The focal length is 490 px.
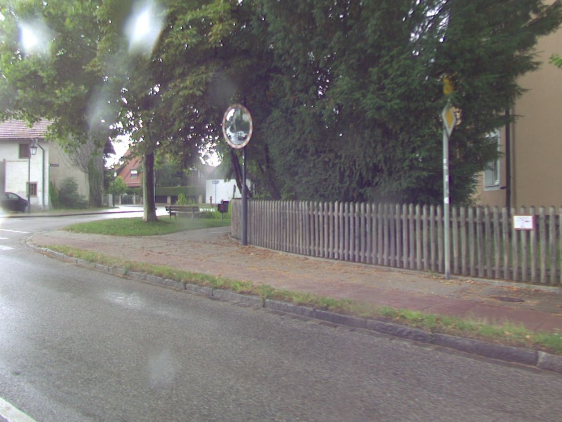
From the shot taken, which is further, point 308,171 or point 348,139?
point 308,171

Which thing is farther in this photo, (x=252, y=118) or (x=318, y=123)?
(x=252, y=118)

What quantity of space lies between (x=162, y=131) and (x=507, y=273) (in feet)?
29.3

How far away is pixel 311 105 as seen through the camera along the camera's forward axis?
340 inches

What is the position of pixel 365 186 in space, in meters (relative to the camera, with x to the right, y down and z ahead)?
(1.53, -0.44, 9.22)

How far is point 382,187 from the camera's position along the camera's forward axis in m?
8.58

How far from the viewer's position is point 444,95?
7369mm

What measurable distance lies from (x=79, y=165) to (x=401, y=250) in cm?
3476

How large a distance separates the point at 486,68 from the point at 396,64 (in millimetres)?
1417

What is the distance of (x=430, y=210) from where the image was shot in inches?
334

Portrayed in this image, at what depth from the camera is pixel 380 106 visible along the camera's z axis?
7438mm

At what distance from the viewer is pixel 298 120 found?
8965mm

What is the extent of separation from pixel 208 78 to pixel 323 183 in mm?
2972

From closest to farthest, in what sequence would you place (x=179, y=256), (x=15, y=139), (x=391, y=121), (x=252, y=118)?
(x=391, y=121) < (x=179, y=256) < (x=252, y=118) < (x=15, y=139)

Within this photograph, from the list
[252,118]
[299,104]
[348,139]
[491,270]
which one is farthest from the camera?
[252,118]

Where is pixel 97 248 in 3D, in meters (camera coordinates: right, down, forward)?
(-4.43, 0.87, 11.42)

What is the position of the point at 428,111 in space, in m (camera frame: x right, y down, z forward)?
(2.52, -1.67, 8.76)

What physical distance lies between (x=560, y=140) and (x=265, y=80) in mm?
7165

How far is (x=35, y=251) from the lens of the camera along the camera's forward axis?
1115cm

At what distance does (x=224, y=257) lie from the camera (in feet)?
31.2

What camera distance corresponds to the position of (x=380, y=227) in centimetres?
831

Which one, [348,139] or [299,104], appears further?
[299,104]

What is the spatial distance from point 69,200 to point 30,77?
23.0 meters
